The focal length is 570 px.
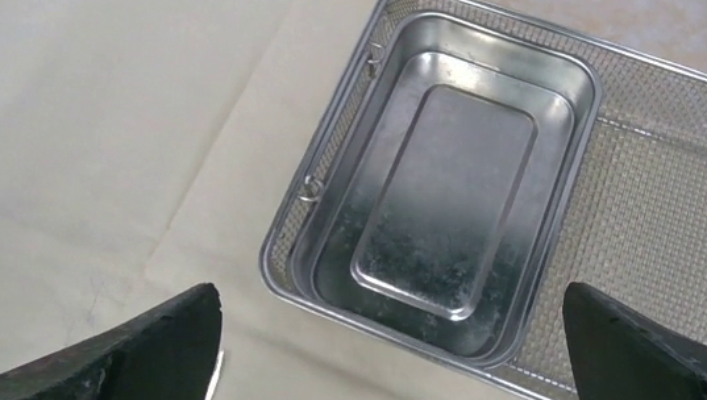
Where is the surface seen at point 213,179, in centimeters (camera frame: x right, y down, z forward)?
(-10.7, -1.5, 45.4)

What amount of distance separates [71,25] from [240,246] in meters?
0.257

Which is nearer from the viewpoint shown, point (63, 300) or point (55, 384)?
point (55, 384)

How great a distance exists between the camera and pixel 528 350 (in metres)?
0.388

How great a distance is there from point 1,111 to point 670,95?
52.9 centimetres

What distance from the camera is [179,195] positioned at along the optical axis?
452 mm

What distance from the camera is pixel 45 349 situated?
420mm

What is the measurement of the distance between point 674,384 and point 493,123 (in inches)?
14.71

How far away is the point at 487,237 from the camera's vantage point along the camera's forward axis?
41.3cm

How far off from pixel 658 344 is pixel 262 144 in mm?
393

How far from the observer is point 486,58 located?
1.464 ft

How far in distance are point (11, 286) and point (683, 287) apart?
49.3cm

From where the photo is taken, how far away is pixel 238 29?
1.641 feet

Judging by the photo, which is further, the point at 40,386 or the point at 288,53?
the point at 288,53

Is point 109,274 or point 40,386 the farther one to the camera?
point 109,274

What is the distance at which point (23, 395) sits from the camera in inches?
3.11

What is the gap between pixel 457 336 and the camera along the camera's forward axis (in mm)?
392

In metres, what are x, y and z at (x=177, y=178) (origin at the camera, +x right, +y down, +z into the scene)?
(-0.136, -0.016, 0.457)

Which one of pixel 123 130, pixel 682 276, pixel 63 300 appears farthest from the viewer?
pixel 123 130

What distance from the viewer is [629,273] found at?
0.399 m

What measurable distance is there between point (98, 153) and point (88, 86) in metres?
0.063

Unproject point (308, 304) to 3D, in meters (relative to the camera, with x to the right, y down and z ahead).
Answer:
(-0.026, 0.063, 0.347)

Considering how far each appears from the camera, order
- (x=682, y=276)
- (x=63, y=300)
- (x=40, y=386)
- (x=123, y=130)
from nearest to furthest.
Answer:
(x=40, y=386)
(x=682, y=276)
(x=63, y=300)
(x=123, y=130)
